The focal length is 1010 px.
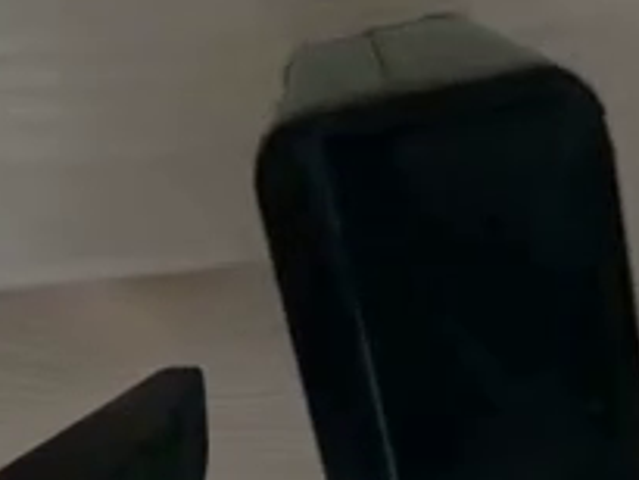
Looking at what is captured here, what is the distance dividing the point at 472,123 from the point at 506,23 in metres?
0.082

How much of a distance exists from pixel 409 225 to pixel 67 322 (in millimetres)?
103

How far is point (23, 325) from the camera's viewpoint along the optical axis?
175mm

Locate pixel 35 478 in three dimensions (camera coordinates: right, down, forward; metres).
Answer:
(-0.021, 0.018, 0.078)

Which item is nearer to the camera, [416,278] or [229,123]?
[416,278]

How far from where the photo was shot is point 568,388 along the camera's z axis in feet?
0.297

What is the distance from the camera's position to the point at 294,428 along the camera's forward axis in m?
0.181

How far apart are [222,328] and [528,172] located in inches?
3.85

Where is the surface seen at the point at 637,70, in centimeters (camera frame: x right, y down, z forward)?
(5.2, -2.8, 16.4)

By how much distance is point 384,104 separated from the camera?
8.7cm

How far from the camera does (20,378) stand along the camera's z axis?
178mm

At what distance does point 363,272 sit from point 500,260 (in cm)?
1.2

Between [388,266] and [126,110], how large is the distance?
0.089 metres

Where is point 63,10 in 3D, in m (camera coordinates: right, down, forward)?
(-0.040, -0.036, 0.161)

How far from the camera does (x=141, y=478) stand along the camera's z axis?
0.274 ft

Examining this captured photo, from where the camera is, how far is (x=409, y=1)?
0.528ft

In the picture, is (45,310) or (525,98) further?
(45,310)

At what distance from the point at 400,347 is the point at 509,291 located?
0.036 feet

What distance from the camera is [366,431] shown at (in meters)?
0.092

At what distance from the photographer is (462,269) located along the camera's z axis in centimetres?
8.8

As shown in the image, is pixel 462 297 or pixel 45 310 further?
pixel 45 310
